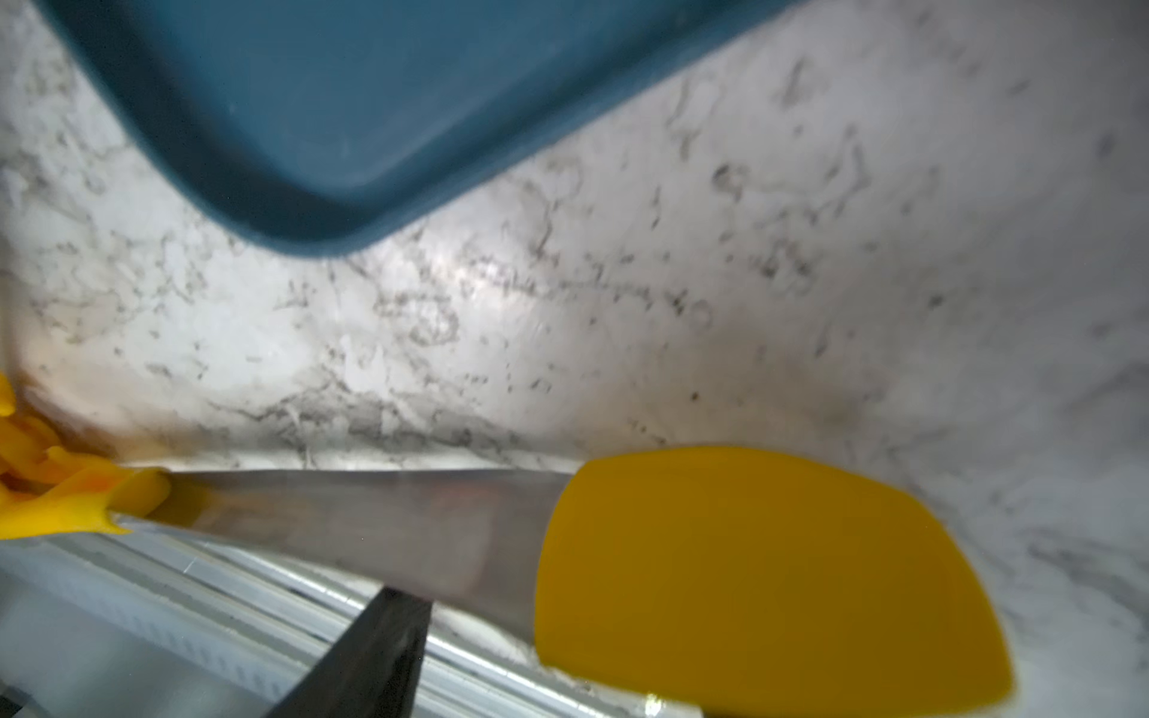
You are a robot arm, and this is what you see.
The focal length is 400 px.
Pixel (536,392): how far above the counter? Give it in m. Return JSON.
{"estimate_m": 0.000}

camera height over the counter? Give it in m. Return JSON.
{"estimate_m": 0.073}

